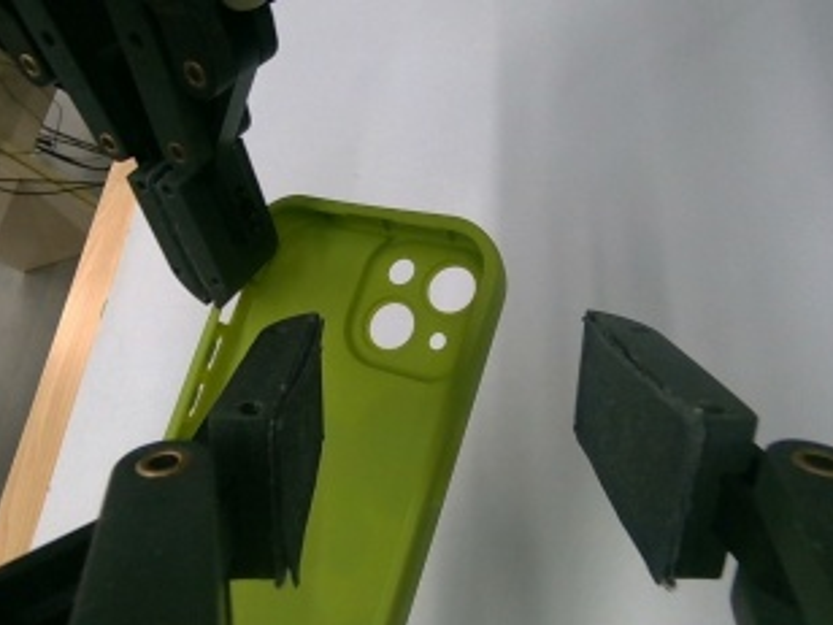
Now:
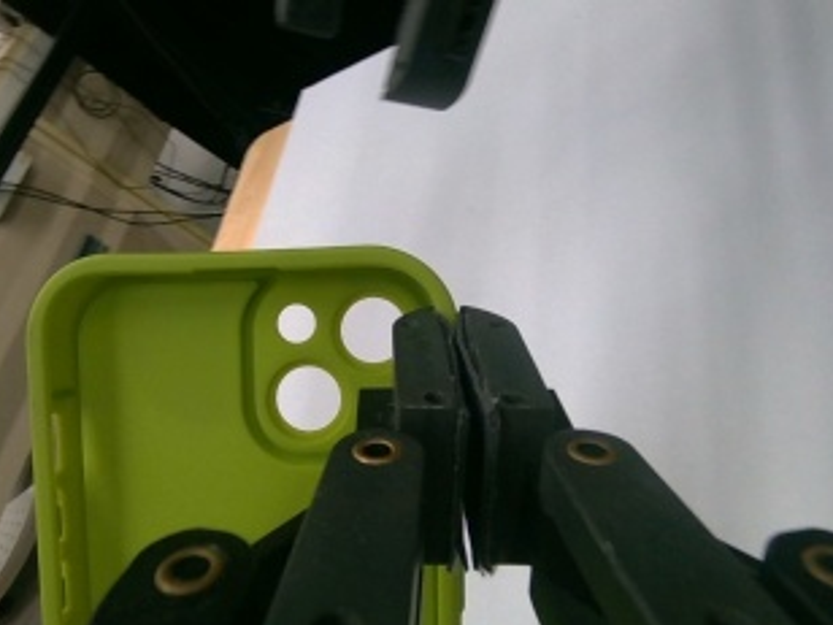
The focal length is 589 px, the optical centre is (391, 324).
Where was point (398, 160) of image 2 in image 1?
[283, 125]
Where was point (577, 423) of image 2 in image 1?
hidden
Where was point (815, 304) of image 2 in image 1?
[674, 270]
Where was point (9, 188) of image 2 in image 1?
out of view
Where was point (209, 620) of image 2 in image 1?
on the gripper
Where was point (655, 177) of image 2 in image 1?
[532, 144]
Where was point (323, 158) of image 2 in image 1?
hidden
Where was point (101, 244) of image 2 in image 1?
out of view
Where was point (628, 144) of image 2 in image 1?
[508, 110]
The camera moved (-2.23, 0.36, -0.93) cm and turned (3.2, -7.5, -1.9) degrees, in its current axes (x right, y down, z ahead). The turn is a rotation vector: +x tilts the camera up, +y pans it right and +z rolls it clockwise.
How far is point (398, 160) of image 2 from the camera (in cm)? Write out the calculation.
In image 1: (283, 125)
Lens distortion: small
With the camera's turn undone = (283, 125) rotated by (-3.2, 7.5, 1.9) degrees = (368, 162)
Disparity in x = 368 - 398 = -30 px
Pixels from centre = 368 - 391 = -23 px
Depth = (focal length * move right - pixels from centre * move ahead) / disparity = (589 * (-2.23) - (-23) * (-0.93)) / (-30) = (-1313.47 - 21.39) / (-30) = -1334.86 / (-30) = 44.5 cm
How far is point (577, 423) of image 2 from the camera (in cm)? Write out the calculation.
In image 1: hidden, so can't triangulate
Depth: about 26.6 cm
